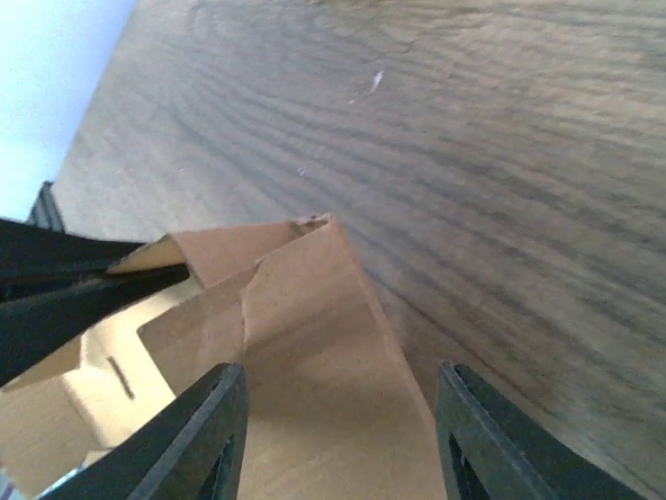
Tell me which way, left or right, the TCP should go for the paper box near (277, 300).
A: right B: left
B
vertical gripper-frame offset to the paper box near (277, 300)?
Up 0.6 cm.
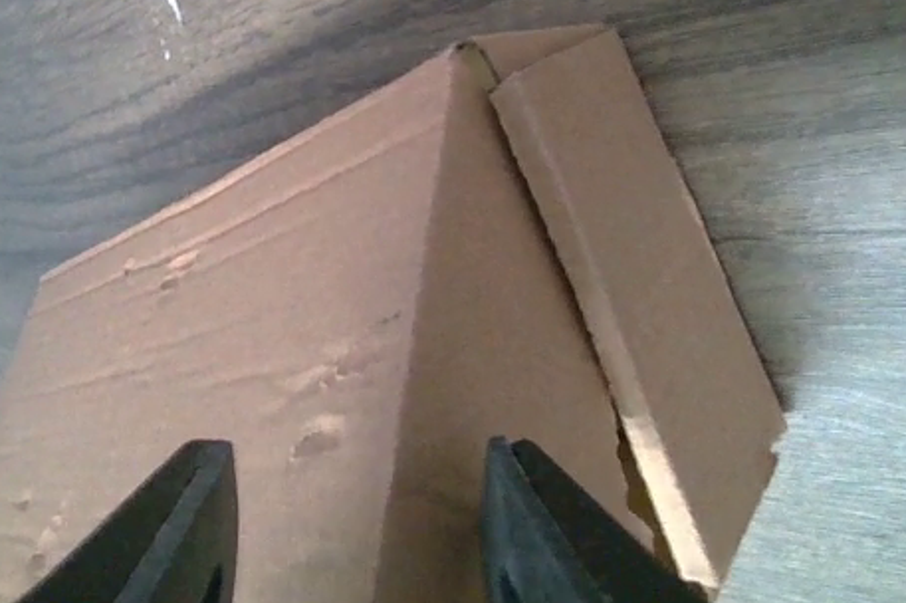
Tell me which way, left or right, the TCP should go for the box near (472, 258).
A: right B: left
A
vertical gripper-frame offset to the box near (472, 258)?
Up 1.8 cm.
